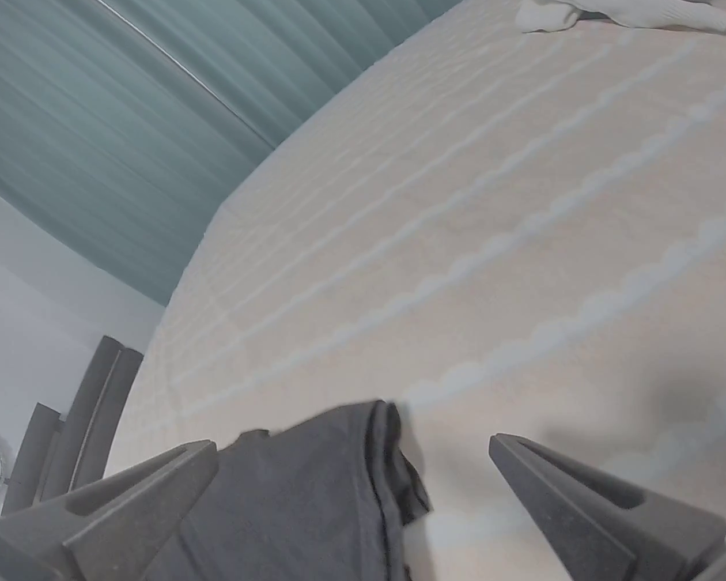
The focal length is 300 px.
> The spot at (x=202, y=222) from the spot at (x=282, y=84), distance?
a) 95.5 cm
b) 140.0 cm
a)
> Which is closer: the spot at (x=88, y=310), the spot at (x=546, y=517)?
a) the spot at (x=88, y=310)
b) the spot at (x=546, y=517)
b)
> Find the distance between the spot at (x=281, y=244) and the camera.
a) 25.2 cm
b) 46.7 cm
b)
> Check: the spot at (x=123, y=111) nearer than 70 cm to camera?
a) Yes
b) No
b)
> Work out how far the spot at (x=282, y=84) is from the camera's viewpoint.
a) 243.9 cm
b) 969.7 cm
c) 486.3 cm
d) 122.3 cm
d)
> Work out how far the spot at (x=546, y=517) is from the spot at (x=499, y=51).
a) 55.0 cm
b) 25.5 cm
a)
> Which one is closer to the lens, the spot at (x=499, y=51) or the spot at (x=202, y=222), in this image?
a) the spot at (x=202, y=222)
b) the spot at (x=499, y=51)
b)
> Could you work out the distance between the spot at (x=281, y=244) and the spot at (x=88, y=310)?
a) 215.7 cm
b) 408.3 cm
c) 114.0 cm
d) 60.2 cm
a)
